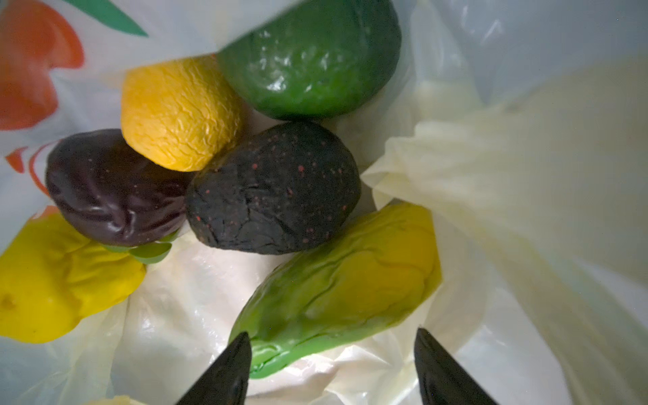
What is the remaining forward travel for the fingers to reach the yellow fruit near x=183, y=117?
4.6 centimetres
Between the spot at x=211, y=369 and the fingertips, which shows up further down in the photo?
the spot at x=211, y=369
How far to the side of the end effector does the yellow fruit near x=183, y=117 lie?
6.3 centimetres left
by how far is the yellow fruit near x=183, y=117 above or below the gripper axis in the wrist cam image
7.7 centimetres up
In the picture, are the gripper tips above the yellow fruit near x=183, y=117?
no
